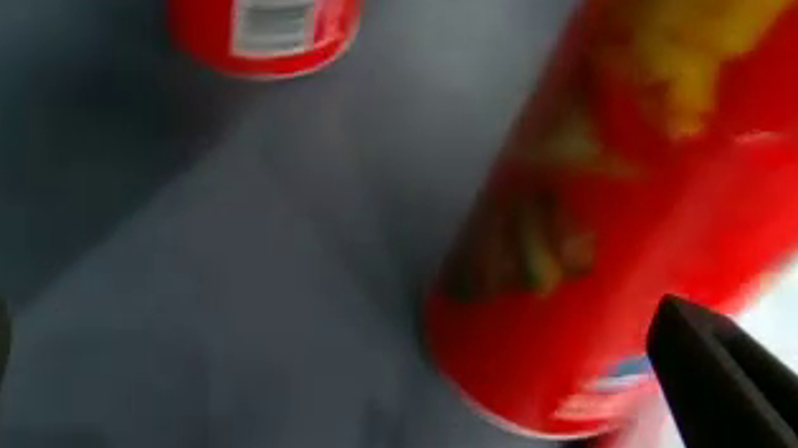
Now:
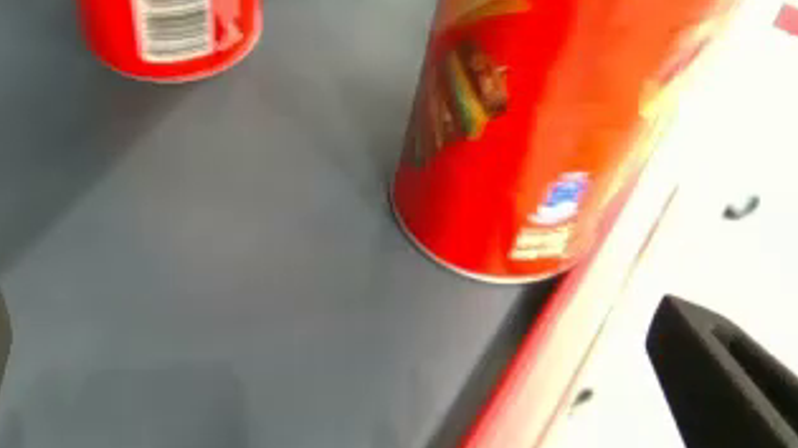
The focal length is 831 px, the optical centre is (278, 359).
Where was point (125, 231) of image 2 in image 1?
[198, 238]
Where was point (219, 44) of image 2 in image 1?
[314, 43]
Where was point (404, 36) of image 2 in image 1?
[504, 55]
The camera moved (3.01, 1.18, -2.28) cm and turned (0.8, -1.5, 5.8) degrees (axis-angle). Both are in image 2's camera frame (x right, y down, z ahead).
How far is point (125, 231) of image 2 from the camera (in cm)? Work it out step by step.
Match in image 1: (198, 238)
Lens distortion: small
Corrected for the turn = (198, 238) rotated by (-0.8, 1.5, -5.8) degrees = (209, 258)
Disparity in x = 209 − 125 = 84 px
Pixels from centre = 209 − 278 = -69 px
Depth = (focal length × move right − pixels from centre × move ahead) ÷ disparity = (831 × 3.01 − (-69) × (-2.28)) ÷ 84 = (2501.31 − 157.32) ÷ 84 = 2343.99 ÷ 84 = 27.9 cm
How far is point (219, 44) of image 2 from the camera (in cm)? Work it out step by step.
Match in image 1: (314, 43)
Lens distortion: small
Corrected for the turn = (314, 43) rotated by (-0.8, 1.5, -5.8) degrees = (304, 53)
Disparity in x = 304 − 219 = 85 px
Pixels from centre = 304 − 278 = 26 px
Depth = (focal length × move right − pixels from centre × move ahead) ÷ disparity = (831 × 3.01 − 26 × (-2.28)) ÷ 85 = (2501.31 − (-59.28)) ÷ 85 = 2560.59 ÷ 85 = 30.1 cm
